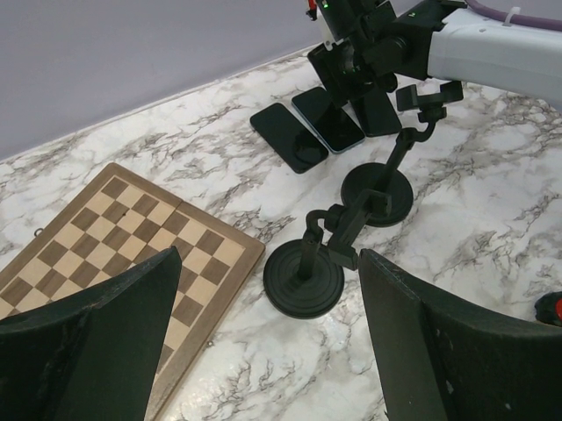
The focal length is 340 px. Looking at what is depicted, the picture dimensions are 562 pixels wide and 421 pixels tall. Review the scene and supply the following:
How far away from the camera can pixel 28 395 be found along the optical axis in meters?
0.06

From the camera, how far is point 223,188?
0.55 m

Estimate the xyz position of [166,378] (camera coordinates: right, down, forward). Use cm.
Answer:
(-13.7, 19.1, 39.8)

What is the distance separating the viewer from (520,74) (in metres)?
0.31

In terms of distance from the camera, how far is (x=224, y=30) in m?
0.60

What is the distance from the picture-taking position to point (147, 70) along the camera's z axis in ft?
1.93

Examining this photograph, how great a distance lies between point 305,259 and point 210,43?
439 millimetres

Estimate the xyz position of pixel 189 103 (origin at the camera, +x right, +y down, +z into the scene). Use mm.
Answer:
(-175, -208, 638)

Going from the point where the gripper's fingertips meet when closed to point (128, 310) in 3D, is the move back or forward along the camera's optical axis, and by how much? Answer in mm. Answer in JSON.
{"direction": "back", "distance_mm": 48}

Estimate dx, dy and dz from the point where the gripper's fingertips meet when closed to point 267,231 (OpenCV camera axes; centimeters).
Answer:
(-1.8, 0.7, 36.7)

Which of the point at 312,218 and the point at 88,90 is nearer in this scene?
the point at 312,218

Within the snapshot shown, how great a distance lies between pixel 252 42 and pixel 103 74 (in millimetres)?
273

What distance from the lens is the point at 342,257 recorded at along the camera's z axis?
27.9 cm

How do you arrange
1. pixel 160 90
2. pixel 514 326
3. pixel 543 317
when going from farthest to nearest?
pixel 160 90 → pixel 543 317 → pixel 514 326

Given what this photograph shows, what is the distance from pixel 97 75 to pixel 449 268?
62.2 cm

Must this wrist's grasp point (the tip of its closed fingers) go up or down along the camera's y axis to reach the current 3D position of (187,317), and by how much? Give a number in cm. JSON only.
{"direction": "down", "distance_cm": 11.0}

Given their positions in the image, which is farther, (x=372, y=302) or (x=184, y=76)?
(x=184, y=76)

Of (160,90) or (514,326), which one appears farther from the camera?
(160,90)

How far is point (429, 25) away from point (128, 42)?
17.50 inches

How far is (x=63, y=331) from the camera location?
0.235 ft

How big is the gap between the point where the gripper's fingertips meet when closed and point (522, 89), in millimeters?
308

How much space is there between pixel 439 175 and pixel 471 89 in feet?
0.76

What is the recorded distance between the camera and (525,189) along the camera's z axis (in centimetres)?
56.1

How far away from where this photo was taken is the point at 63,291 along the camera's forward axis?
1.451 feet

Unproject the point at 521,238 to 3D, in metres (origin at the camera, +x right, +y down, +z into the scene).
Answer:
(0.362, 0.036, 0.518)

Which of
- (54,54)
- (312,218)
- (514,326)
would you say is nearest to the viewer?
(514,326)

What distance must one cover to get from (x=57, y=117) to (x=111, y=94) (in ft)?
0.31
